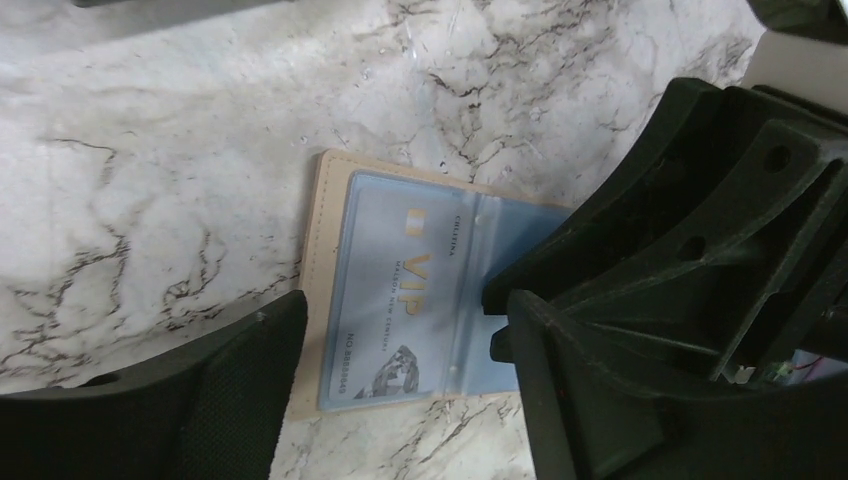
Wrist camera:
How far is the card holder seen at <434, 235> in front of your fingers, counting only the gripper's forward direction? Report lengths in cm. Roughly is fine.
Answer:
Approximately 4 cm.
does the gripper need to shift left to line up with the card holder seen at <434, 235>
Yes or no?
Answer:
no
